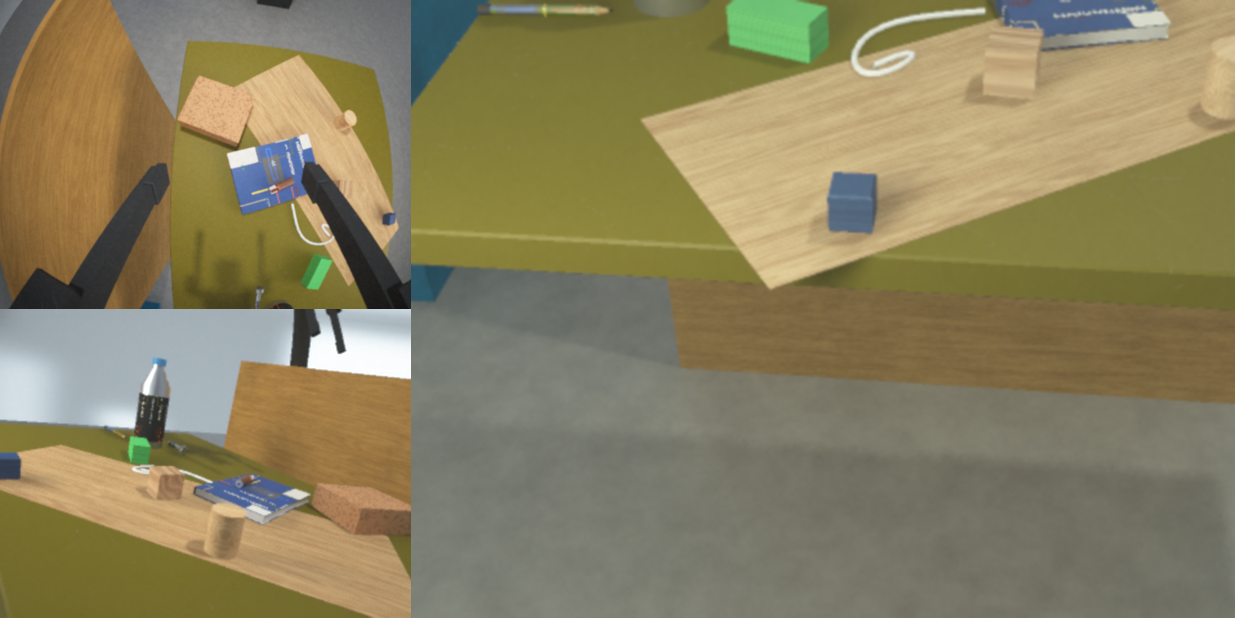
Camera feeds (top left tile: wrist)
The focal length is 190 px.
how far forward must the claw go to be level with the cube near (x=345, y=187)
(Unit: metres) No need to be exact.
0.19 m.
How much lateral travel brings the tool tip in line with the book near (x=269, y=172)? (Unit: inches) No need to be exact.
3 in to the right.
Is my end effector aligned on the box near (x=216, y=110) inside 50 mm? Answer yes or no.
Yes.
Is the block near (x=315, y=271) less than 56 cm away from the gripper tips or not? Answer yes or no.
Yes.
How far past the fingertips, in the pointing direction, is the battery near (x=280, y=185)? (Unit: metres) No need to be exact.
0.19 m.
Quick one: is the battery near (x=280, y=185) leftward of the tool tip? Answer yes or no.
No.
